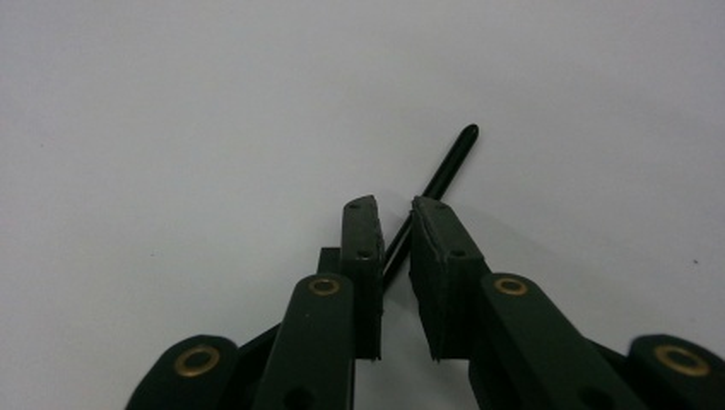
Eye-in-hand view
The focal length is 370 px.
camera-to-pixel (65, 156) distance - 12.9 centimeters
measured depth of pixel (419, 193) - 12.1 centimeters
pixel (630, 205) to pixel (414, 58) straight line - 8.9 centimeters
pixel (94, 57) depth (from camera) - 14.5 centimeters
